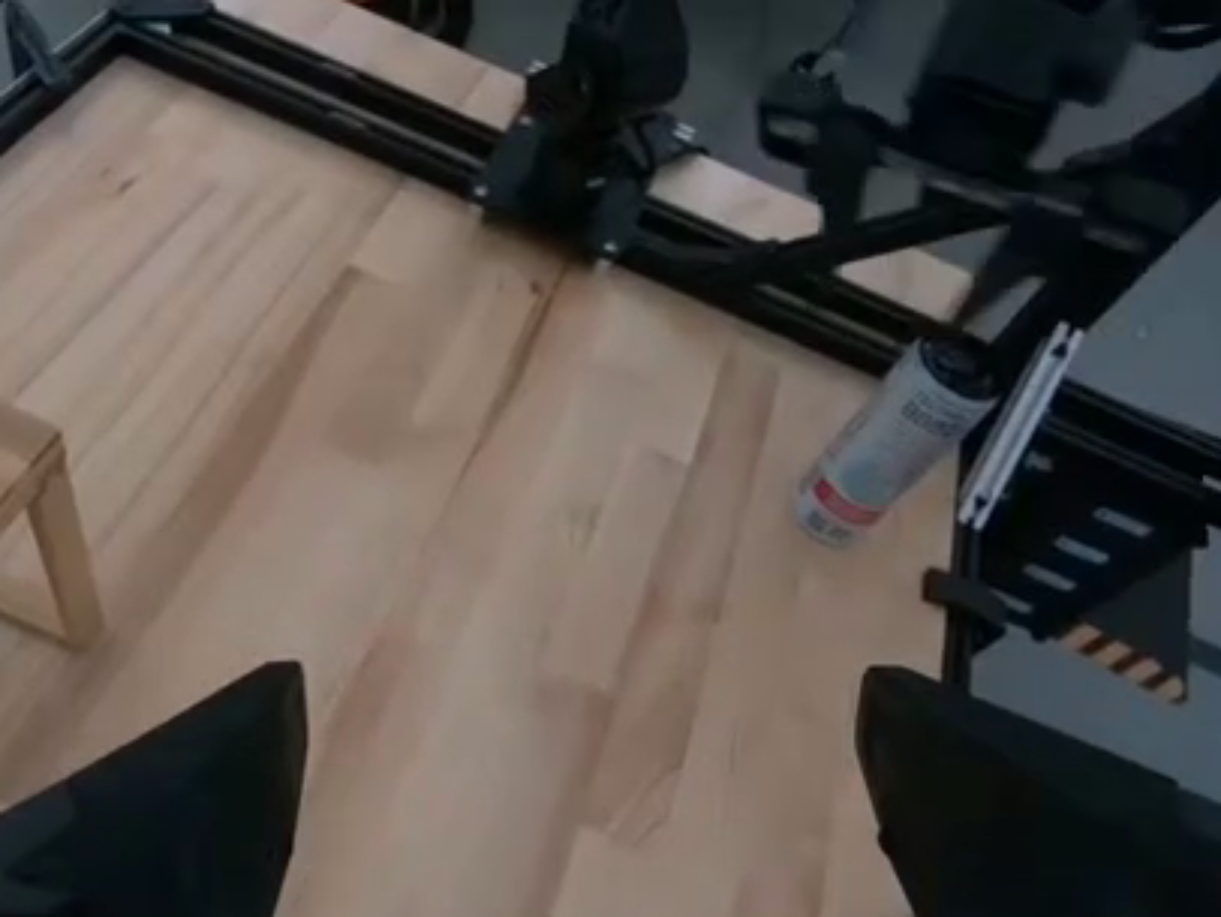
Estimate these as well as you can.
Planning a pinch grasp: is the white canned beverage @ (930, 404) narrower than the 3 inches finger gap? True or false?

True.

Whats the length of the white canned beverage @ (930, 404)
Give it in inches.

6

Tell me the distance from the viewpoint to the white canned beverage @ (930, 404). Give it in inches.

22

